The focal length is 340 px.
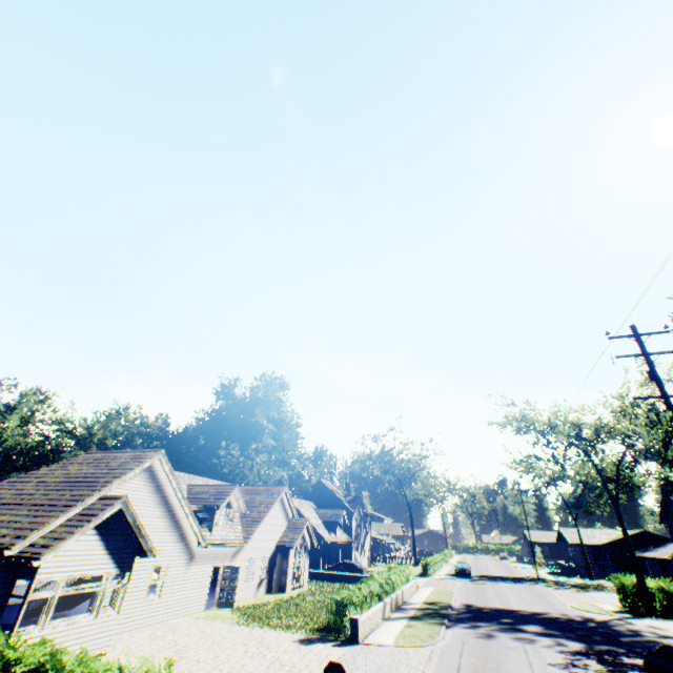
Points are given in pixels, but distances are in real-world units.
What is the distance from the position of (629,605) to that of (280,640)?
91.0ft

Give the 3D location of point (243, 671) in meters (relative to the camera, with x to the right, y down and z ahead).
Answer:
(-3.28, 11.81, 11.87)

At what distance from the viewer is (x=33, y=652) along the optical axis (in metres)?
7.42

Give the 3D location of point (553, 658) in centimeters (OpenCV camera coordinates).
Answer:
(947, 1405, 1467)

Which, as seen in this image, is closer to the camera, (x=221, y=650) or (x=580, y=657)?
(x=221, y=650)

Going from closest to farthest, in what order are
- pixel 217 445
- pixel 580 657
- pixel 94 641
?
pixel 94 641 < pixel 580 657 < pixel 217 445

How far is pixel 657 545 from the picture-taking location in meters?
42.8

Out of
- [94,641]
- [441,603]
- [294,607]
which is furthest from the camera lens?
[441,603]

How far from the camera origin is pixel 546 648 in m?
16.1

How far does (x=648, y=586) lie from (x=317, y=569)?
29044mm

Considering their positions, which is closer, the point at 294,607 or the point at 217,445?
the point at 294,607

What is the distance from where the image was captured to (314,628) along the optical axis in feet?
56.7

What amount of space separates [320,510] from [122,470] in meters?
33.5

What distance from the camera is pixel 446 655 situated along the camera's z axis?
47.1ft

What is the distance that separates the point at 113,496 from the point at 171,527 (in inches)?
213

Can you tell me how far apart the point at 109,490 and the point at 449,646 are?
17211 mm

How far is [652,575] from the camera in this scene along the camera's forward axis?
4141 centimetres

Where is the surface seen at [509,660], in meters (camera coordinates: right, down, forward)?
(7.26, 13.61, 14.12)

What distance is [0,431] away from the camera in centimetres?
5688

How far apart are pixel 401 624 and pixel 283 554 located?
12.5 meters

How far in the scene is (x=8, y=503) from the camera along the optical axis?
49.6 ft

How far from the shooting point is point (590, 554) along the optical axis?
68.2 m

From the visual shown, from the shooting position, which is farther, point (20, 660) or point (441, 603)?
point (441, 603)
